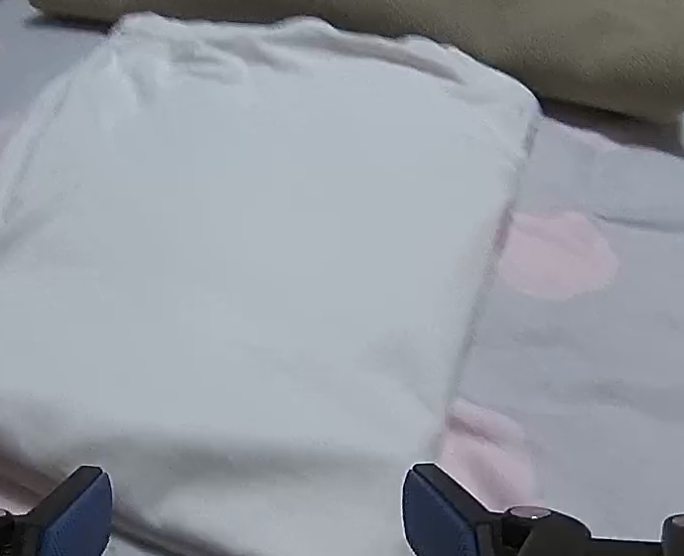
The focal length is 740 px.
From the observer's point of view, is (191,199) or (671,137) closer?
(191,199)

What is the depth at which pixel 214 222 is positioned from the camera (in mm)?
348

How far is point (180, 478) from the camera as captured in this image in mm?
258

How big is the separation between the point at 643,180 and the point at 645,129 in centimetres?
6.4

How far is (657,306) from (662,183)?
11.9 centimetres

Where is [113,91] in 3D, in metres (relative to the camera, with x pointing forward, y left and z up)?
(0.434, 0.139, 0.116)

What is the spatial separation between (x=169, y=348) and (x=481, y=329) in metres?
0.150

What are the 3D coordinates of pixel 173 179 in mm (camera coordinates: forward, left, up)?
(371, 85, 51)

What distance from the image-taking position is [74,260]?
321mm

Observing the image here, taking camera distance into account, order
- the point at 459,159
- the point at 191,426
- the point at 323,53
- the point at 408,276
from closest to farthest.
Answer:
1. the point at 191,426
2. the point at 408,276
3. the point at 459,159
4. the point at 323,53

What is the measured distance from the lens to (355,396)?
287mm

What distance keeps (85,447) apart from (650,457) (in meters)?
0.236

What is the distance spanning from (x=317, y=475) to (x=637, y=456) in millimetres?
145

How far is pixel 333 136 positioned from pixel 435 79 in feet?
0.289

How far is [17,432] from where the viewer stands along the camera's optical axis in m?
0.256

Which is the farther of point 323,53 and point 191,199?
point 323,53

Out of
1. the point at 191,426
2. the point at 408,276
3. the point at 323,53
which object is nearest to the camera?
the point at 191,426

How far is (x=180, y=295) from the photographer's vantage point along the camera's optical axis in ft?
1.024

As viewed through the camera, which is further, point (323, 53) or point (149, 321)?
point (323, 53)

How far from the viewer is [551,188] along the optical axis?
438mm

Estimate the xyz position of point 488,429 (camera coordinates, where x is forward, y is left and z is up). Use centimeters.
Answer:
(31.3, -6.4, -6.5)

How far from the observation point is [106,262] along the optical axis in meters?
0.322

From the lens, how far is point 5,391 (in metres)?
0.266
